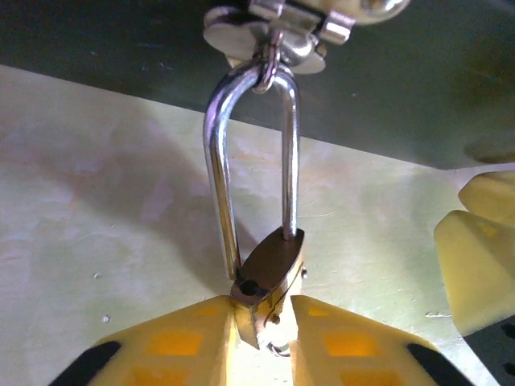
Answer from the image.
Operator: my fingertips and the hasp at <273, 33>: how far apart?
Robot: roughly 7.0 centimetres
